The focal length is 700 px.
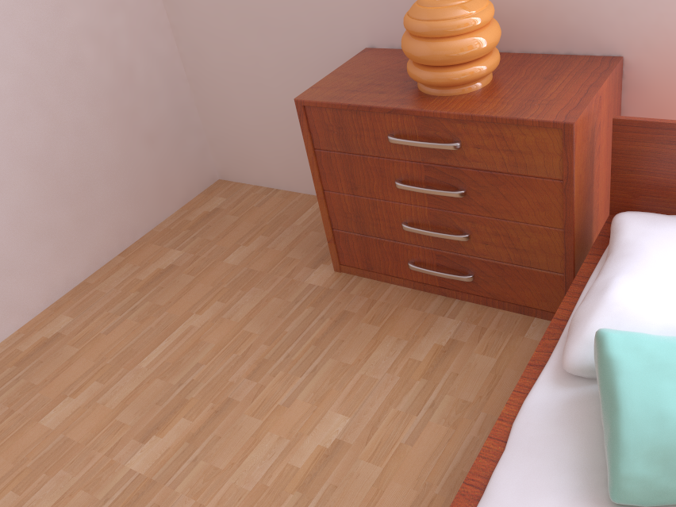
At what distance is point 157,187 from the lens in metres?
2.83

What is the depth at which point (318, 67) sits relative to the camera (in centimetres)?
245

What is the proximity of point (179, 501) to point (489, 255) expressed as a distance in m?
1.03

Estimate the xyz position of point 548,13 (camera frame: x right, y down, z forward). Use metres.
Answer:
(0.58, -0.66, 1.90)

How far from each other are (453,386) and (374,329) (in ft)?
1.11

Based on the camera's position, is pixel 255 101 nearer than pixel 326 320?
No

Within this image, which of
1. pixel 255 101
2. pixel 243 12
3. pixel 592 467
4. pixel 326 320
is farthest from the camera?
pixel 255 101

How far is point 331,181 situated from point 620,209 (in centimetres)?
83

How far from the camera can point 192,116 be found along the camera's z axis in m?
2.91

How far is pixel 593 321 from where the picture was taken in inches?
54.5

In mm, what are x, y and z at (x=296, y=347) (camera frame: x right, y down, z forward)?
(-123, 277, 2089)

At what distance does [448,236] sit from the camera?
1.98 metres

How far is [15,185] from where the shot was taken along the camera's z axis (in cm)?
233

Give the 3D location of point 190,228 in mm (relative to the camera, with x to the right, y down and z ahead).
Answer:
(-580, -100, 2796)

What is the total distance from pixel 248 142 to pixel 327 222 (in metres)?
0.78

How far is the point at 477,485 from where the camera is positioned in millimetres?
1253

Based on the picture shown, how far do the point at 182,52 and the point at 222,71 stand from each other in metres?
0.20

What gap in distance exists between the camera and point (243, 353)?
211cm

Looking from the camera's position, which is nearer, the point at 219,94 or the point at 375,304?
the point at 375,304

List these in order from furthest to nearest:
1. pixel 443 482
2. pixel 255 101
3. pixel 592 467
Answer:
1. pixel 255 101
2. pixel 443 482
3. pixel 592 467

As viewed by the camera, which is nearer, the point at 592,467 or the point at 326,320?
the point at 592,467

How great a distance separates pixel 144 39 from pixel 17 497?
165 centimetres

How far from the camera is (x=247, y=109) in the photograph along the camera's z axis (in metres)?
2.76
